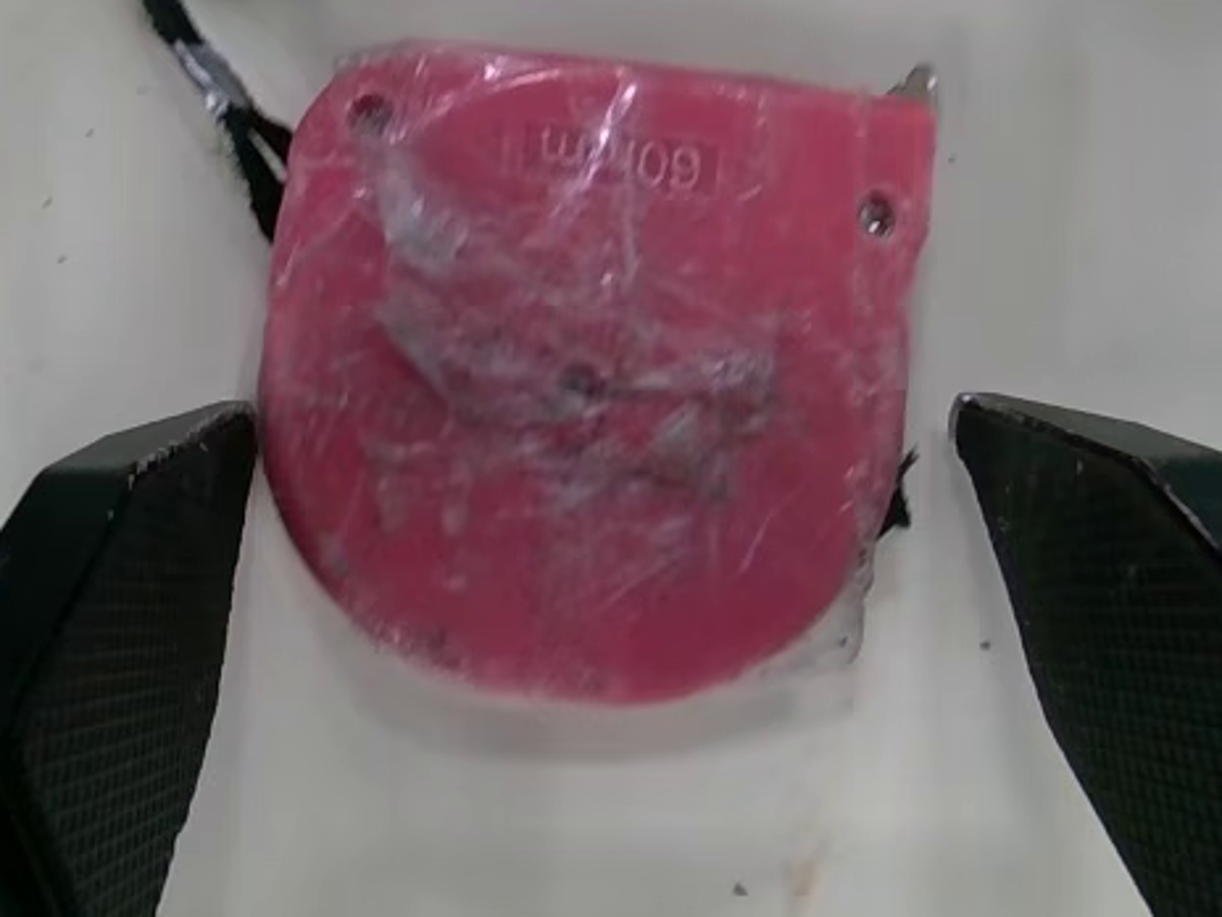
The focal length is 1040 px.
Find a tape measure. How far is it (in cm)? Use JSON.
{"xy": [570, 322], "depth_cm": 8.7}
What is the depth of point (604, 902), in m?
0.102
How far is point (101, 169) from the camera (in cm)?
10.2
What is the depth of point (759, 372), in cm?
8.8
